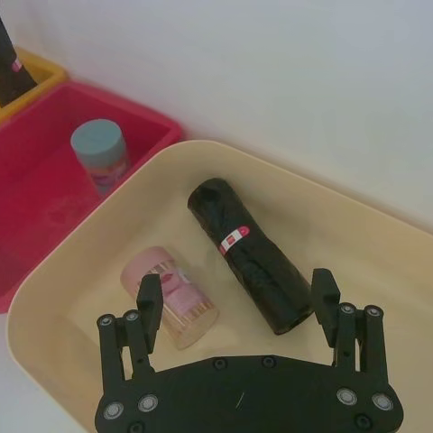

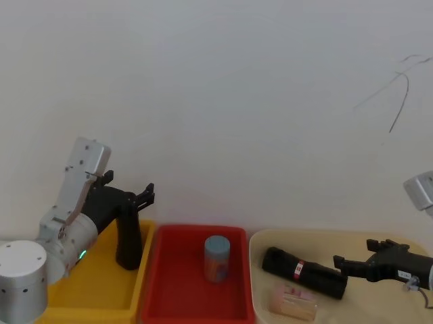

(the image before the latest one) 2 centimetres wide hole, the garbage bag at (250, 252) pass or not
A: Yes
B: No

B

